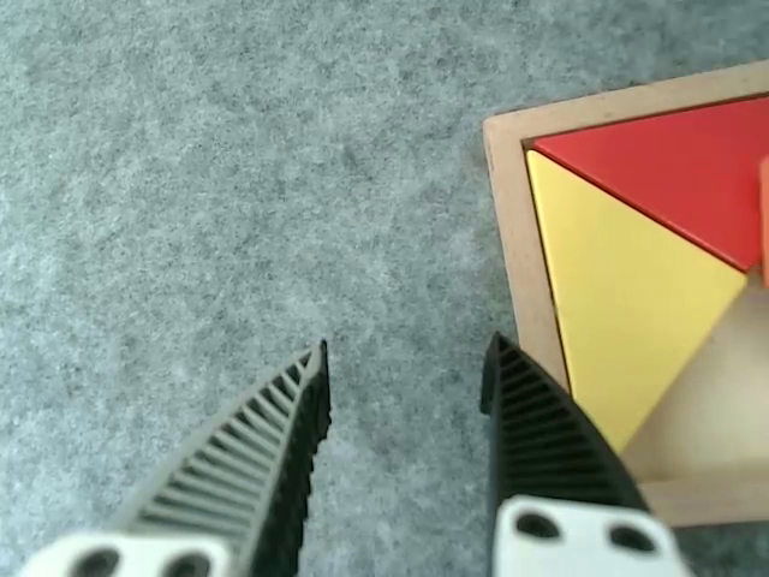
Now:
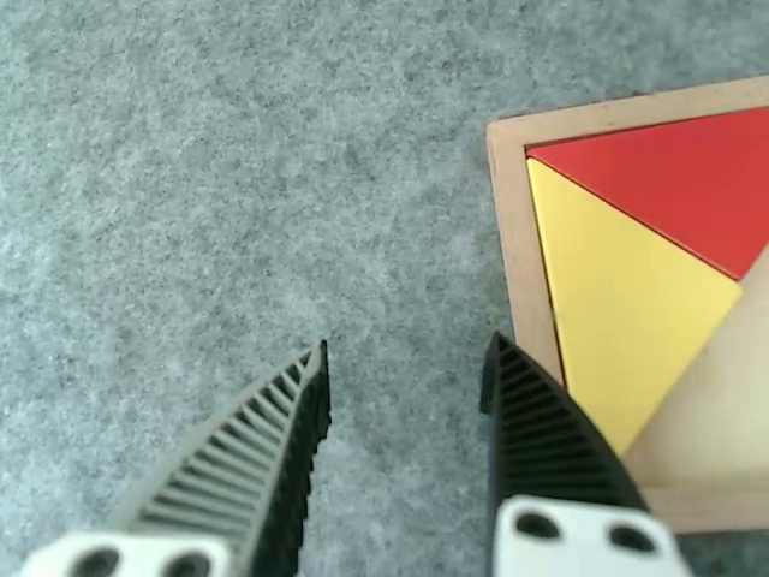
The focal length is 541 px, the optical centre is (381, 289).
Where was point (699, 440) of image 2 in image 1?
[707, 431]
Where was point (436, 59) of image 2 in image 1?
[431, 57]
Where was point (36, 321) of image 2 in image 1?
[43, 331]
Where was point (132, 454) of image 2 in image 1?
[140, 461]
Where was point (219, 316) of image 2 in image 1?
[222, 321]
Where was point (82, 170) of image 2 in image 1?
[83, 180]
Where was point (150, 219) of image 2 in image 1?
[152, 226]
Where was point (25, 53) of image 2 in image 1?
[25, 67]
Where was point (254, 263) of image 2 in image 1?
[255, 267]
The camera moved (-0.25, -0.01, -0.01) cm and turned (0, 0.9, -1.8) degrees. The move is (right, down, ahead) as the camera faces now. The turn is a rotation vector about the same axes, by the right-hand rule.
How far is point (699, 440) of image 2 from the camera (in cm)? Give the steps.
Match in image 1: (707, 431)
Lens distortion: small
Corrected for the turn = (707, 431) rotated by (0, -0.9, 1.8) degrees = (691, 440)
Disparity in x = 691 - 699 = -8 px, too small to triangulate
Depth by eye ≈ 14.5 cm
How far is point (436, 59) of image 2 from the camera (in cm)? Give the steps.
Match in image 1: (431, 57)
Lens distortion: small
Corrected for the turn = (431, 57) rotated by (0, -0.9, 1.8) degrees = (430, 59)
Disparity in x = 430 - 436 = -6 px, too small to triangulate
Depth by eye ≈ 18.8 cm
